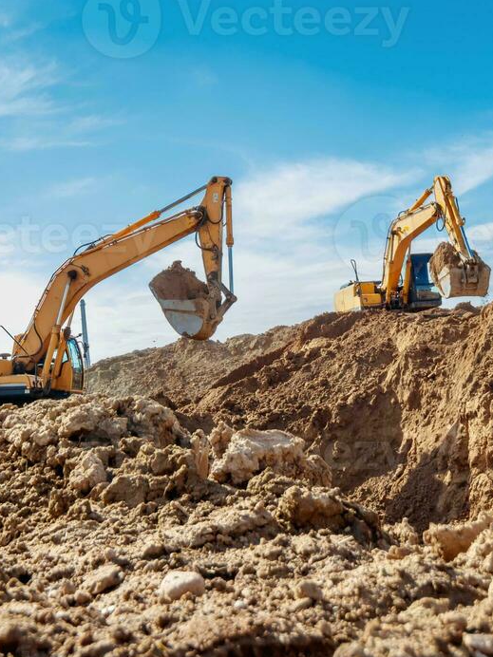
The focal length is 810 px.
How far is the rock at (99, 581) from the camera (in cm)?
498.4
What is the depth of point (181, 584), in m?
4.703
